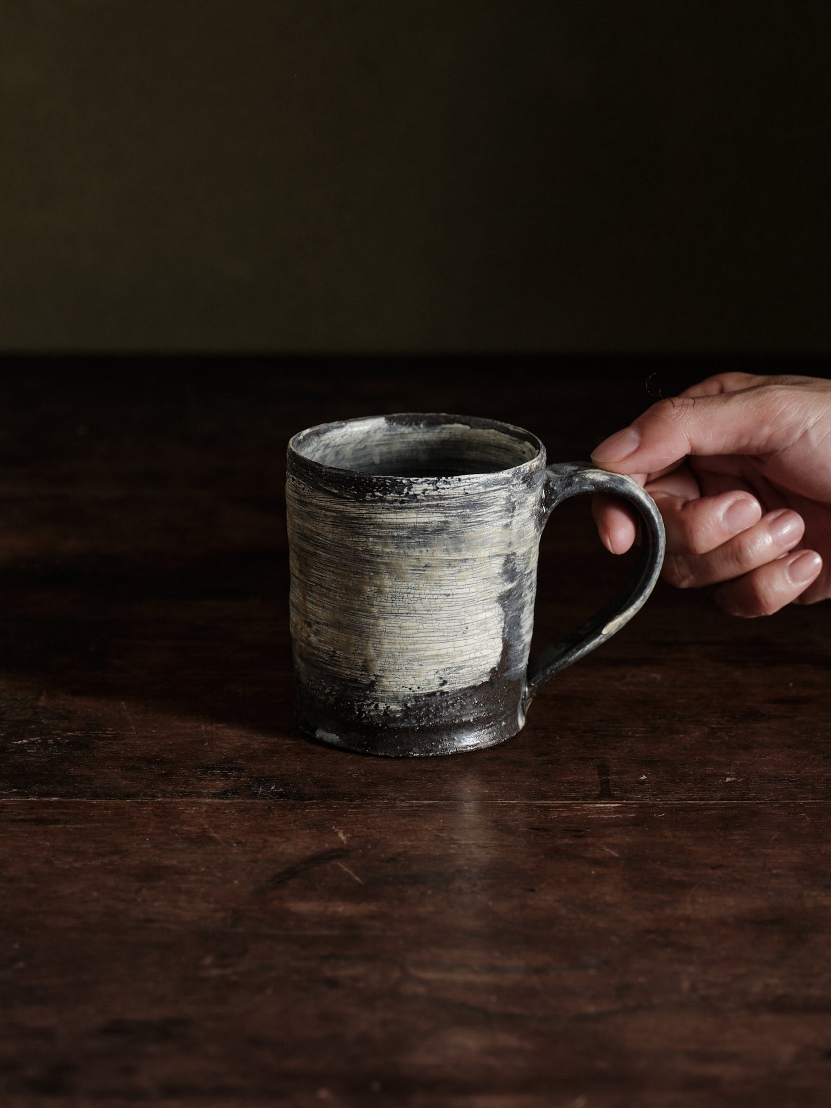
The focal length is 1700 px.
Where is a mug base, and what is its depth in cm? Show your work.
Position in the image: (413, 738)
Opposite edges: (307, 733), (517, 733)
Size in the image = 517 - 307 = 210 px
Physical size ≈ 6.7 cm
Depth = focal length · physical size / size in the image = 1700 · 6.7 / 210 = 54.2 cm
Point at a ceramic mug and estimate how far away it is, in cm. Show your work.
Position in the image: (432, 579)
Opposite edges: (359, 749), (496, 424)
Size in the image = √((496 - 359)² + (749 - 424)²) = 353 px
Physical size ≈ 11.0 cm
Depth = focal length · physical size / size in the image = 1700 · 11.0 / 353 = 53.0 cm
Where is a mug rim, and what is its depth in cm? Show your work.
Position in the image: (420, 419)
Opposite edges: (289, 445), (542, 445)
Size in the image = 542 - 289 = 253 px
Physical size ≈ 8.3 cm
Depth = focal length · physical size / size in the image = 1700 · 8.3 / 253 = 55.8 cm
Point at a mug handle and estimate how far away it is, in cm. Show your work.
Position in the image: (634, 589)
Opposite edges: (525, 706), (616, 473)
Size in the image = √((616 - 525)² + (706 - 473)²) = 250 px
Physical size ≈ 8.1 cm
Depth = focal length · physical size / size in the image = 1700 · 8.1 / 250 = 55.1 cm
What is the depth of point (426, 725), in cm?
53.5
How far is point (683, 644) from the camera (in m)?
0.64
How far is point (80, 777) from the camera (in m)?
0.53
